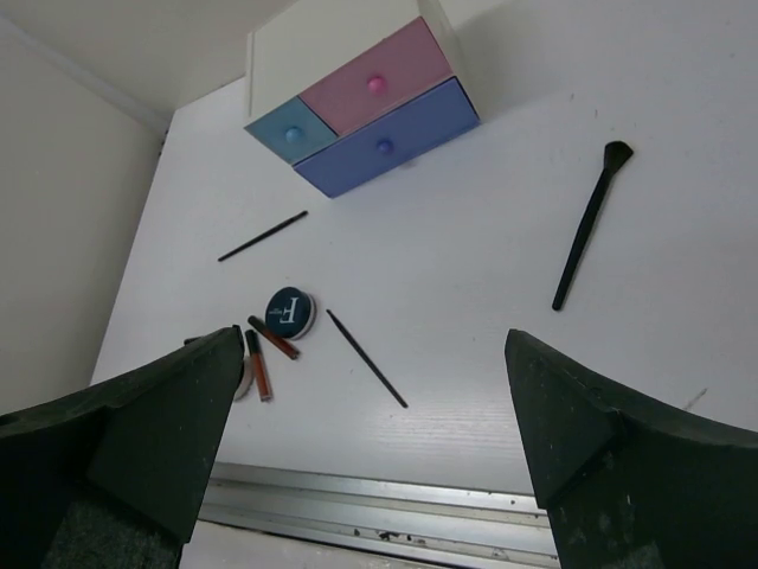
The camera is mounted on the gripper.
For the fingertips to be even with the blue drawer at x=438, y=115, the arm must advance 41.1 cm.
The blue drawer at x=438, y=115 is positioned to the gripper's right.
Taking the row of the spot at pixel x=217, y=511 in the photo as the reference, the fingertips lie above it.
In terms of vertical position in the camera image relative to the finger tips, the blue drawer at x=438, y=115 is further up.
